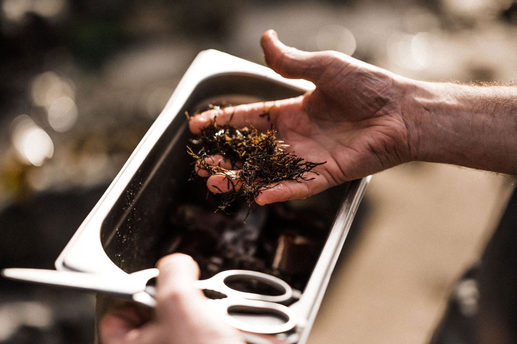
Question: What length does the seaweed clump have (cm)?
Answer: About 10.2 cm

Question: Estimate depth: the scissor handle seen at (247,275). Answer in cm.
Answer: About 29.3 cm

